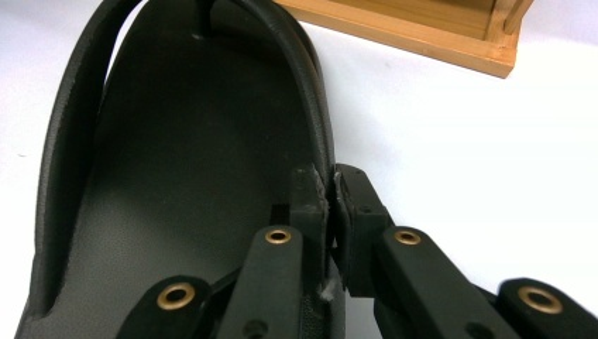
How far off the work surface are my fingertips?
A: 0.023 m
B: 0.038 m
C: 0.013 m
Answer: B
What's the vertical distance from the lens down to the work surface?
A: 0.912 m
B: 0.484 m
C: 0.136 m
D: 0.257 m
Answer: C
